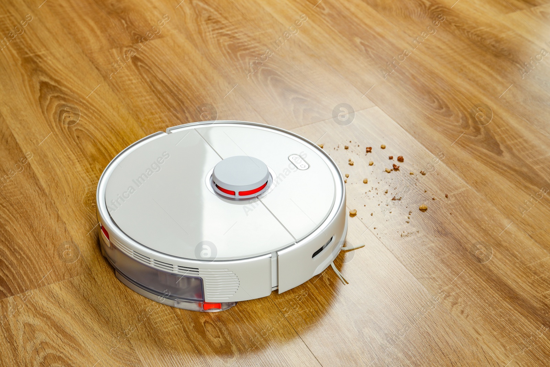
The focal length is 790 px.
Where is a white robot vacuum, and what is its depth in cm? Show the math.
Location: (219, 213)
Edges: (100, 222), (345, 202)
Apparent span = sqrt((345 - 100)**2 + (222 - 202)**2) = 246 px
Physical span ~ 34.2 cm
Depth = focal length * physical span / apparent span = 790 * 34.2 / 246 = 109.8 cm
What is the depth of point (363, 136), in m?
1.403
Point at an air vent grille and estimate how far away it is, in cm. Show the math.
Location: (219, 283)
Edges: (199, 274), (237, 290)
Apparent span = sqrt((237 - 199)**2 + (290 - 274)**2) = 41 px
Physical span ~ 5.5 cm
Depth = focal length * physical span / apparent span = 790 * 5.5 / 41 = 106.0 cm
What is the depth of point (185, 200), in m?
1.105
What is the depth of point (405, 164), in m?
1.344
